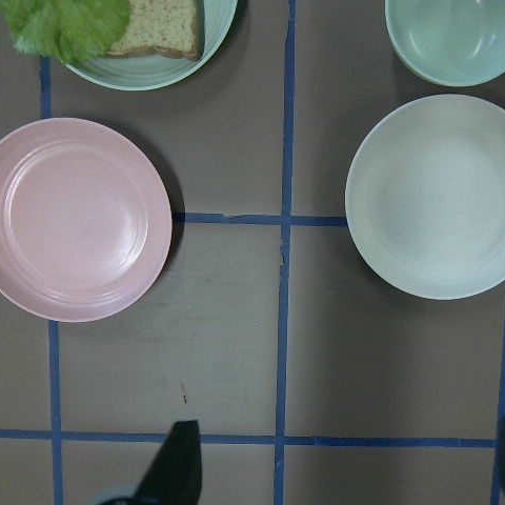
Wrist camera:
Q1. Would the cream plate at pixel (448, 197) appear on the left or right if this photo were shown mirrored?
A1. left

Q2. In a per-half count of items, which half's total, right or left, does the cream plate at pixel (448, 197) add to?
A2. right

